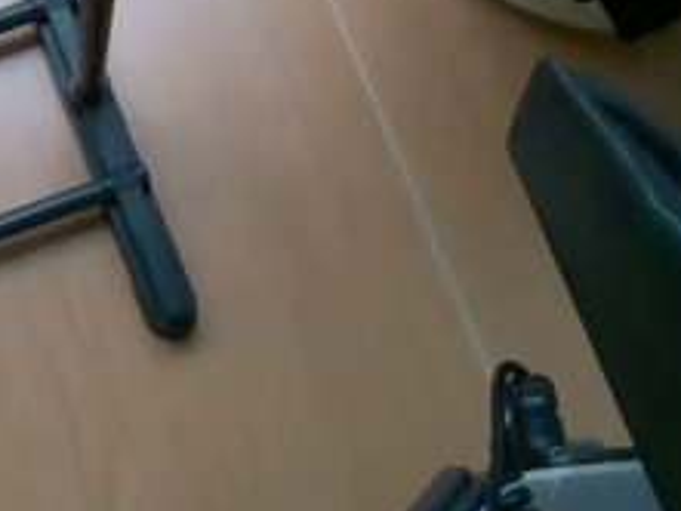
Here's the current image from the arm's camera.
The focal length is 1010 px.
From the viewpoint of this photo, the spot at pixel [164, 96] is 32.7 inches away.
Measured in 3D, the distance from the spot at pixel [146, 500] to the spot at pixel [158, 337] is 4.8 inches.
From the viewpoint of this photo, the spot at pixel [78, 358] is 30.3 inches away.
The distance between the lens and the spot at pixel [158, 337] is 31.1 inches.
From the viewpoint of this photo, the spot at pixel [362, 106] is 34.4 inches away.
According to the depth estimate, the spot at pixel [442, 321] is 33.5 inches from the camera.
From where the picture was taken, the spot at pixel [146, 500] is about 30.0 inches away.
